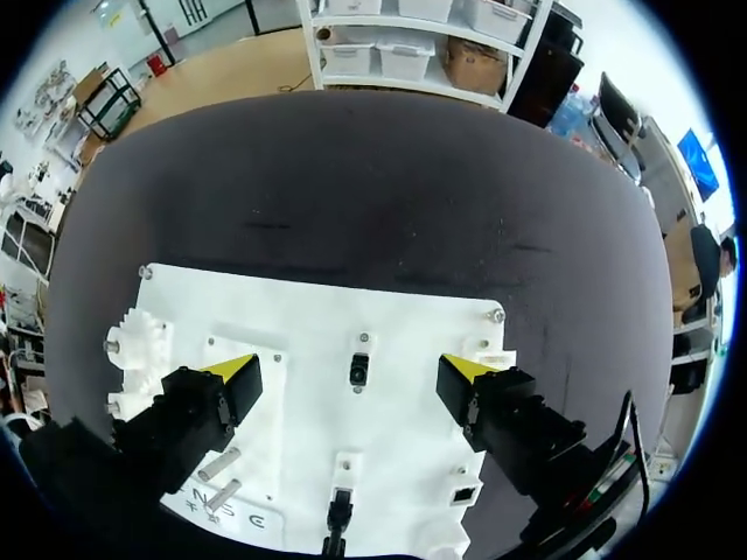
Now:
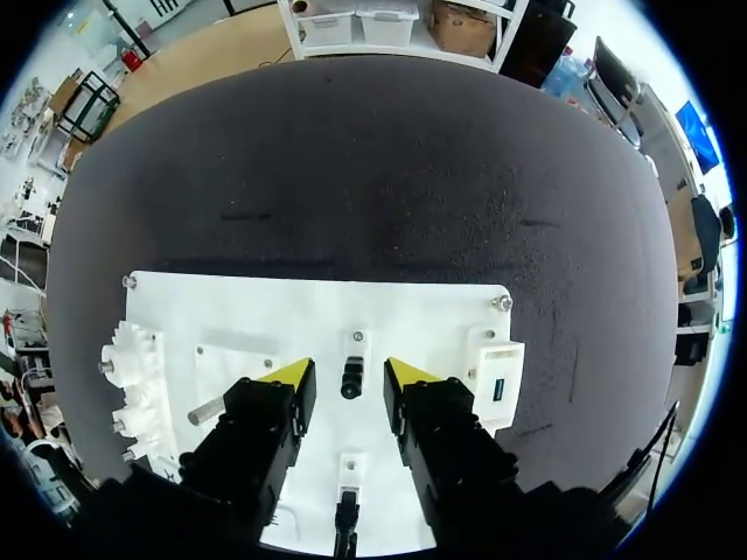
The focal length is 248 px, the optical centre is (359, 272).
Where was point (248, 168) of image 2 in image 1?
[272, 182]
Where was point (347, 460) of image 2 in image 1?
[343, 459]
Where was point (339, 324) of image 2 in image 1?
[346, 326]
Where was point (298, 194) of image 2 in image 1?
[317, 209]
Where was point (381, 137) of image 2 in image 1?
[393, 165]
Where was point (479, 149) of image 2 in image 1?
[479, 181]
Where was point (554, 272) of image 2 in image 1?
[546, 292]
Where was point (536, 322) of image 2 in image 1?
[527, 336]
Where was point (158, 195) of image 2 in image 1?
[182, 196]
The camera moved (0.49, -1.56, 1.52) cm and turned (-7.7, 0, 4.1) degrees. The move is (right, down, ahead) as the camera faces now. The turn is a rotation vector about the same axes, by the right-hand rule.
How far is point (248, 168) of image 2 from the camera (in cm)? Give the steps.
In image 1: (272, 182)
Lens distortion: too large to triangulate
Depth by eye ~ 15.9 cm
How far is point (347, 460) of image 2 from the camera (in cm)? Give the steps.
In image 1: (343, 459)
Lens distortion: too large to triangulate
Depth by eye ~ 12.0 cm
